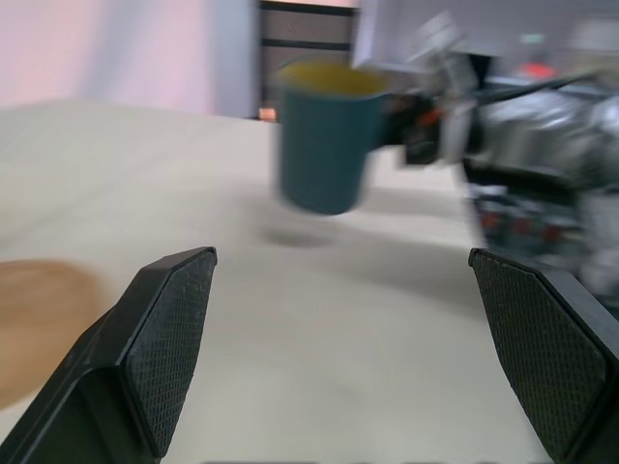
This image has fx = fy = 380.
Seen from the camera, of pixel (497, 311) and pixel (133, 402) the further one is pixel (497, 311).
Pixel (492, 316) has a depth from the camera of 8.9 cm.
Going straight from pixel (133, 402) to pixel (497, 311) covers 7.7 cm.
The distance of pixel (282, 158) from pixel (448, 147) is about 13.8 cm.
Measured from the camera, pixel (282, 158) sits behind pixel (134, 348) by 24.5 cm.
